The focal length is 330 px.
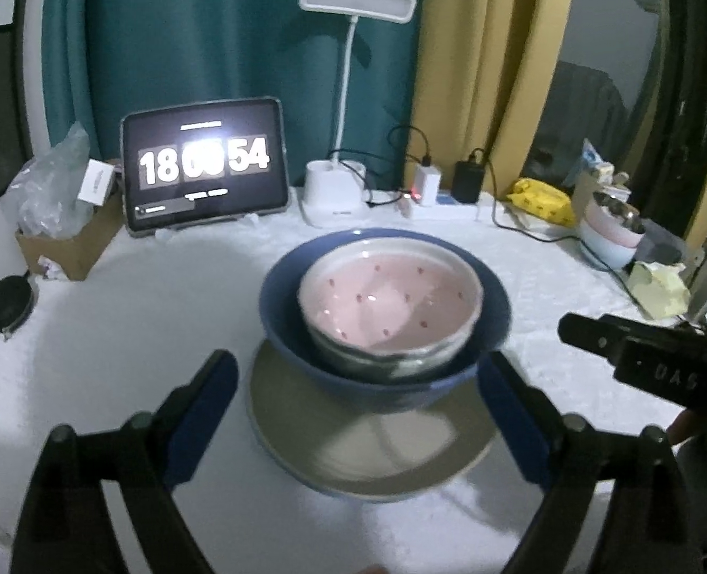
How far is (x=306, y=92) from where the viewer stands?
41.6cm

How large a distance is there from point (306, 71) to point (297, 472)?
1.576ft

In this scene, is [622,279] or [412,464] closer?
[412,464]

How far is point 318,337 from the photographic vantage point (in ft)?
0.605

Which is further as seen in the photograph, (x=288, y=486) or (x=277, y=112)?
(x=277, y=112)

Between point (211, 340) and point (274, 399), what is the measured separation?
0.099 m

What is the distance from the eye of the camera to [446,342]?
0.172 m

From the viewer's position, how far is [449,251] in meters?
0.239

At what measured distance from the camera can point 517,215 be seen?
0.532m

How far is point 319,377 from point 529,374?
0.769 ft

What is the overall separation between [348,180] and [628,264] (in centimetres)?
51.9

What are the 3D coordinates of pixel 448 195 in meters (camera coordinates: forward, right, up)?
(0.534, 0.166, 0.159)

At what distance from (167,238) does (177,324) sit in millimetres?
166

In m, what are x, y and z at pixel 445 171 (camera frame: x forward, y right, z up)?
(0.535, 0.165, 0.205)

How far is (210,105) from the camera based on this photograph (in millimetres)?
382

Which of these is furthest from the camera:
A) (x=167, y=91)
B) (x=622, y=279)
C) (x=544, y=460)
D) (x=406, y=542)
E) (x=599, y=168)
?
(x=599, y=168)

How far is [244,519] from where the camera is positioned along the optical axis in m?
0.164

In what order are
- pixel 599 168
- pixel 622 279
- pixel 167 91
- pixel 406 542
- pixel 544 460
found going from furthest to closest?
pixel 599 168 > pixel 622 279 > pixel 167 91 > pixel 406 542 > pixel 544 460

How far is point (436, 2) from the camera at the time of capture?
0.332m

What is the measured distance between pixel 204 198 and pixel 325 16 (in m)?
0.311

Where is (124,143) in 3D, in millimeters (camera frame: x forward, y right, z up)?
(334, -322, 195)

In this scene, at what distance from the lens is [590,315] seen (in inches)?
13.83
